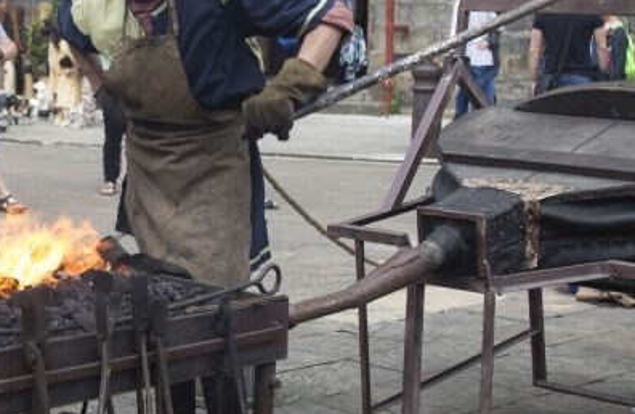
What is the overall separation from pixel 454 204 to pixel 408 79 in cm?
1337

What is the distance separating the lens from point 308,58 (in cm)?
435

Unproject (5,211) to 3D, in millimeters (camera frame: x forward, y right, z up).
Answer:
(10559, -2183, -27)

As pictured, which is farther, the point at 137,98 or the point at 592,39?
the point at 592,39

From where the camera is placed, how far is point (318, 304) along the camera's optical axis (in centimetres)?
371

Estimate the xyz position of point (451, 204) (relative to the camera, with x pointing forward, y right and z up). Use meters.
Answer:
(4.51, 0.39, 0.01)

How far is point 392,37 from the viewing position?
17389 mm

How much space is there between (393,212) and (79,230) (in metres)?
1.55

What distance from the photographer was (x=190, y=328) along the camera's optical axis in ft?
10.8

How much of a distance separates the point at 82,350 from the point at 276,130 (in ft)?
4.65

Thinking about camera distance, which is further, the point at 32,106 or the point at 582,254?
the point at 32,106

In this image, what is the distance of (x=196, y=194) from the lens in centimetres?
460

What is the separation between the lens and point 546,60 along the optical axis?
1118cm

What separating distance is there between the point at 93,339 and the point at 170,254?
149 centimetres

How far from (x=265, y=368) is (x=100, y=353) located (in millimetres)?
496

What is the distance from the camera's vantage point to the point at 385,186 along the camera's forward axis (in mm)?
12234

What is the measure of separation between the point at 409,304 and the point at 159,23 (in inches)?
44.0

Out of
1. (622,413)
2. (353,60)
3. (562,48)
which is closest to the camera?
(622,413)

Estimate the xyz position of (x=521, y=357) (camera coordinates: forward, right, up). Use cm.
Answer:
(659, 87, -64)

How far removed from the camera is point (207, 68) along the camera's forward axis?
4.44 m

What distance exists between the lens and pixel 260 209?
16.0 ft

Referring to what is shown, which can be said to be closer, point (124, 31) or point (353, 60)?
point (124, 31)

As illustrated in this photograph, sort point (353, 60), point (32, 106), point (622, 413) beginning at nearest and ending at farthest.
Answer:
1. point (622, 413)
2. point (353, 60)
3. point (32, 106)
